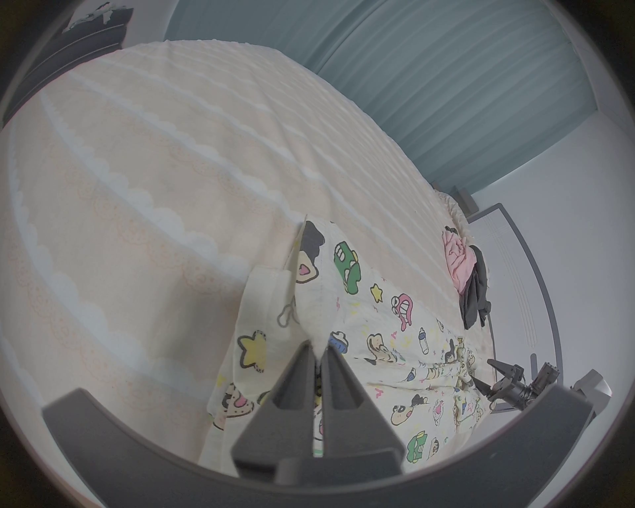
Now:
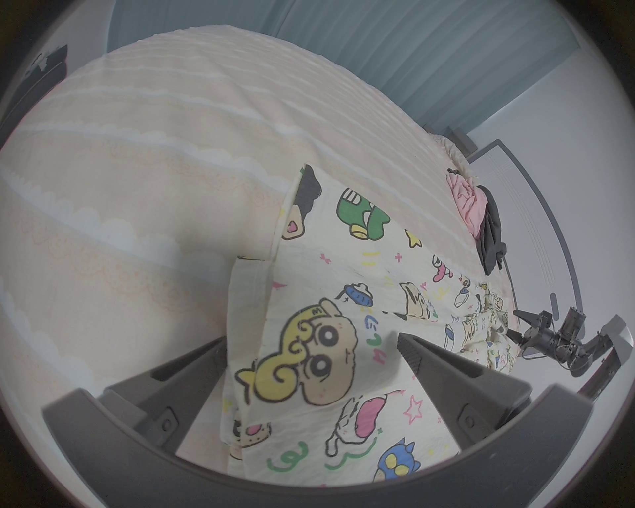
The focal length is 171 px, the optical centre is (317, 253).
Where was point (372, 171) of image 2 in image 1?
[372, 220]
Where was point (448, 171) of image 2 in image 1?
[446, 228]
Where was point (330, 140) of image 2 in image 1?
[343, 189]
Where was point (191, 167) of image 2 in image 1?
[235, 188]
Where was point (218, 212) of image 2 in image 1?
[250, 228]
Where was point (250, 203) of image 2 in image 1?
[274, 228]
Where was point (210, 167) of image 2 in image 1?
[249, 192]
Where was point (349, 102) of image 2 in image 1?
[367, 154]
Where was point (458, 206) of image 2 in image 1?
[448, 262]
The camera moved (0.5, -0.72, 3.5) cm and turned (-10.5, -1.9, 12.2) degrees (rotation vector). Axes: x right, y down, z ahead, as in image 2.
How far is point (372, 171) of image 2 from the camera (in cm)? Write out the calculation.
In image 1: (372, 220)
Lens distortion: too large to triangulate
Depth by eye ~ 20.4 cm
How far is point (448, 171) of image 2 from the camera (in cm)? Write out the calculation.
In image 1: (446, 228)
Lens distortion: too large to triangulate
Depth by eye ~ 58.4 cm
